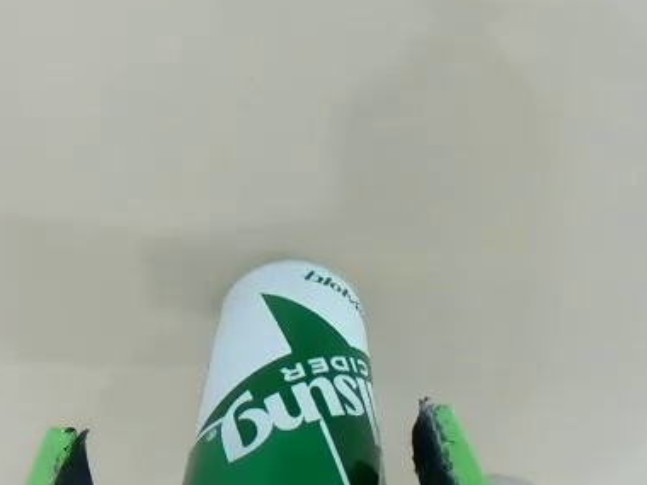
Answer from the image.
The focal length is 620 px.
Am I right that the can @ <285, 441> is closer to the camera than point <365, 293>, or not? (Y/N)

Y

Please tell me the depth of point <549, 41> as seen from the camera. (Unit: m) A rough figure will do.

That's 0.19m.

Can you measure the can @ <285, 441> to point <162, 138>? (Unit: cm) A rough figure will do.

approx 11cm

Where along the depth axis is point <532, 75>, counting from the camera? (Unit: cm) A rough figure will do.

I'd estimate 19cm.

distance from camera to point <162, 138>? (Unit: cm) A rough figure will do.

Somewhere near 20cm.

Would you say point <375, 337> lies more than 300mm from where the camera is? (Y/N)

N

